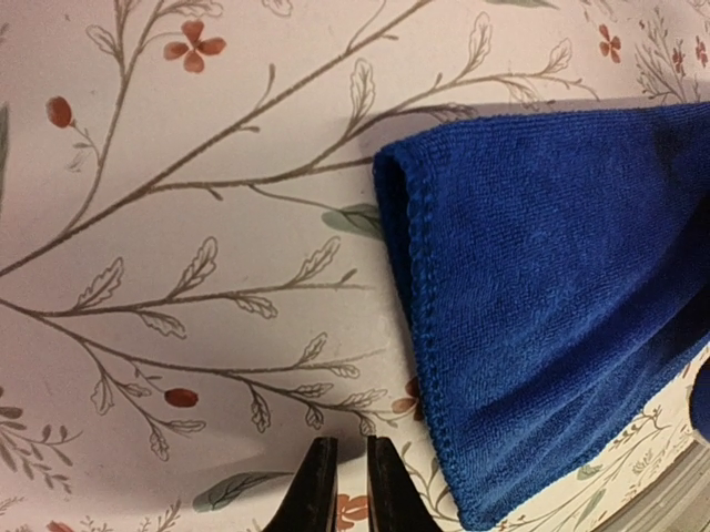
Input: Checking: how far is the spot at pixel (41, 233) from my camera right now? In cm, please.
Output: About 6.4 centimeters from the camera.
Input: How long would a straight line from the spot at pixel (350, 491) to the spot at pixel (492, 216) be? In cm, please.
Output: Estimated: 8.8 centimeters.
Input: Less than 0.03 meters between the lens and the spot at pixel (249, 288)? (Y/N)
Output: N.
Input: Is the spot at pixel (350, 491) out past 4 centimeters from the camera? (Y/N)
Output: Y.
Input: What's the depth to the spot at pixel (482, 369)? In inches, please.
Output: Depth: 3.8 inches.
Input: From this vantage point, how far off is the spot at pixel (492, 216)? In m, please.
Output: I'd estimate 0.086 meters.
